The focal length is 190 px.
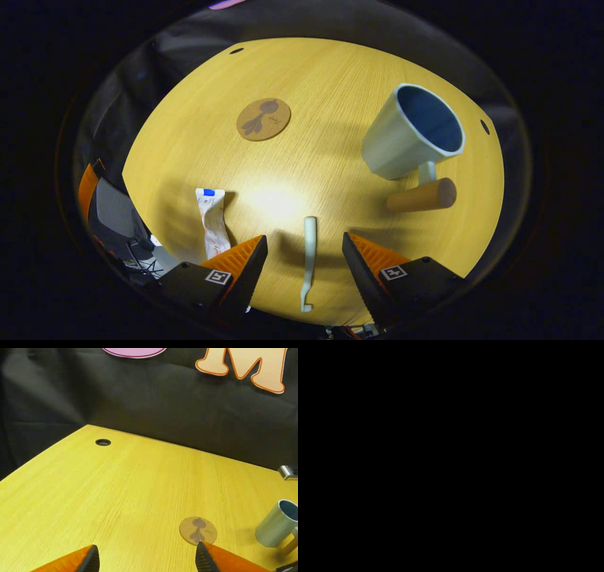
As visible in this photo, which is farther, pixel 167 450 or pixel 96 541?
pixel 167 450

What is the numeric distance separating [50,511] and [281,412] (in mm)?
807

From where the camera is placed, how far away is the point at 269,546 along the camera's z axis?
30.9 centimetres

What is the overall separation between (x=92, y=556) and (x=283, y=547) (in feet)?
1.396

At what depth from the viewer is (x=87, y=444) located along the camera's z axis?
58.5 cm

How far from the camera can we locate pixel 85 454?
20.75 inches

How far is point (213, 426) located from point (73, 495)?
0.535 meters

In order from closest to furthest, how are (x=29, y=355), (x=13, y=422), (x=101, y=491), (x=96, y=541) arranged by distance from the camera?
1. (x=96, y=541)
2. (x=101, y=491)
3. (x=29, y=355)
4. (x=13, y=422)

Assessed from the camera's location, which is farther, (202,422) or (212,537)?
(202,422)

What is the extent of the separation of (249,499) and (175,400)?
1.422ft

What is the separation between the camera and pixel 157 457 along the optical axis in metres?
0.595

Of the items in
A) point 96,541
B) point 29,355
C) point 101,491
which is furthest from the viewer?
point 29,355

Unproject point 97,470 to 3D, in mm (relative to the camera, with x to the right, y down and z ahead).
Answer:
(-132, 30, 467)

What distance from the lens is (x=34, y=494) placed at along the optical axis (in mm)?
336

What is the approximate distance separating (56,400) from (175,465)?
49.9 cm

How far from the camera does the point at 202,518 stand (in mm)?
379

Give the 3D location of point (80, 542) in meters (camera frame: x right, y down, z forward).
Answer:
(-0.113, 0.152, 0.270)

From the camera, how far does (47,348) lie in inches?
19.83

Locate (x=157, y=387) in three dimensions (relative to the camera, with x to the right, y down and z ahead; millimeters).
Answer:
(29, -281, 600)

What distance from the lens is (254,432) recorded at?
0.635m

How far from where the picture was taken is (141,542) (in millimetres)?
296

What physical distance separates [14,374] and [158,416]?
2.012ft

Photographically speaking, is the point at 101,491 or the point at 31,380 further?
the point at 31,380
